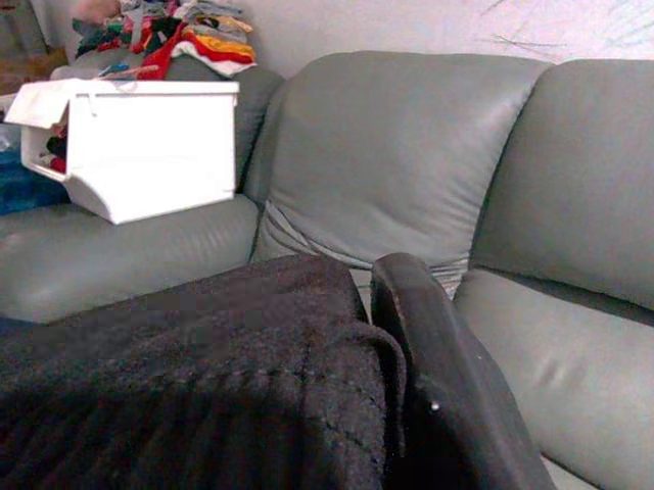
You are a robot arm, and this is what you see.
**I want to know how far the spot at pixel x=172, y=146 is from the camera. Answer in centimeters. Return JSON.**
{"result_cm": 90.7}

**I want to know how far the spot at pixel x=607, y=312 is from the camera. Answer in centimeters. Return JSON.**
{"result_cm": 60.3}

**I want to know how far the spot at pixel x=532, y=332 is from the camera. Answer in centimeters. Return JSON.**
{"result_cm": 65.0}

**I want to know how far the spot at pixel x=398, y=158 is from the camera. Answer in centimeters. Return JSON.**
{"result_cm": 74.5}

